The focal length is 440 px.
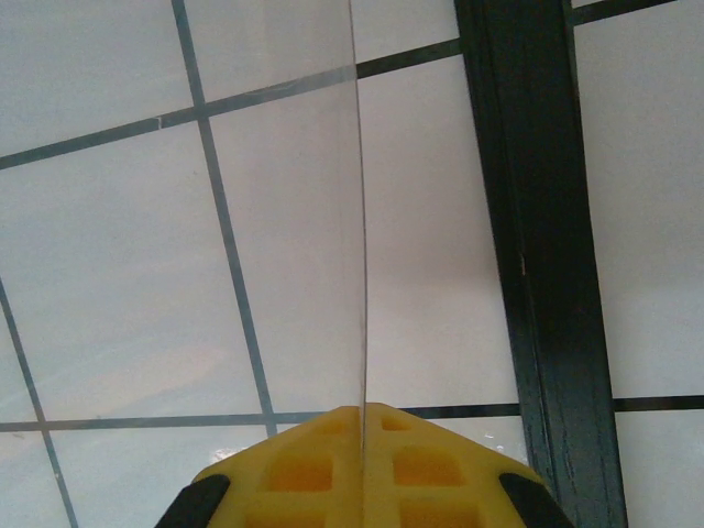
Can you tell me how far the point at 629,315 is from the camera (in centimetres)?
11.2

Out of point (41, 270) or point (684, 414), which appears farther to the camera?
point (41, 270)

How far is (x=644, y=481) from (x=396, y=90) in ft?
0.418

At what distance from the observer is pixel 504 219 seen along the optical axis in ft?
0.372

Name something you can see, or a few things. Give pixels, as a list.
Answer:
- thin clear pane (359, 220)

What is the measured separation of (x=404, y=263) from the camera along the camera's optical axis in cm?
12.4

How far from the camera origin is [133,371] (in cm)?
15.5

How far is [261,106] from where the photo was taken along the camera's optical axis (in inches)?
4.89

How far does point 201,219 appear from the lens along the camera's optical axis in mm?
136

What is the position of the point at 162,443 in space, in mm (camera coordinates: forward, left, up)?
(158, 70, -64)

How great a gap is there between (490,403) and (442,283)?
0.038 meters

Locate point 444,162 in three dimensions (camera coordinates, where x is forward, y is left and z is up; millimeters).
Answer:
(116, -25, 28)

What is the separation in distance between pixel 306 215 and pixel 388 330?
0.042 metres

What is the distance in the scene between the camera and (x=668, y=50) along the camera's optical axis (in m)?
0.099

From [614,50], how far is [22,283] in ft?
0.659

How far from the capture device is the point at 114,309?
0.151m

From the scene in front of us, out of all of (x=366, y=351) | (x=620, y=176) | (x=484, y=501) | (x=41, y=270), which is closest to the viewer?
(x=484, y=501)

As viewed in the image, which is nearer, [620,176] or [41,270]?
[620,176]
